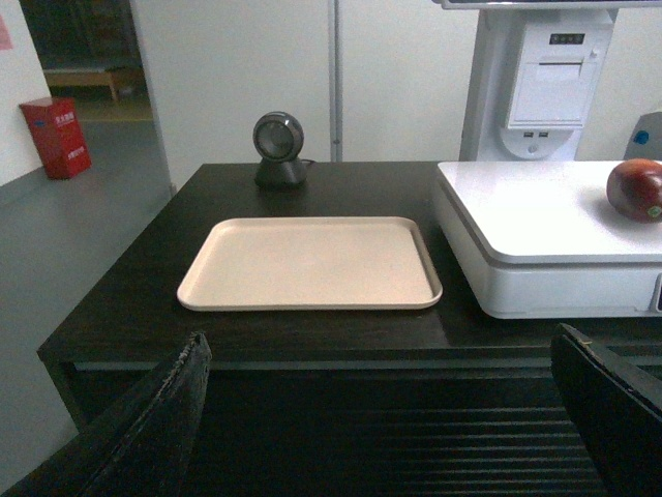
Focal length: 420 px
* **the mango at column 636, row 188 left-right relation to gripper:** right
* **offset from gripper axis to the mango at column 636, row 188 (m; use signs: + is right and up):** [0.289, -0.081]
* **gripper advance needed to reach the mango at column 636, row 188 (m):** 0.314
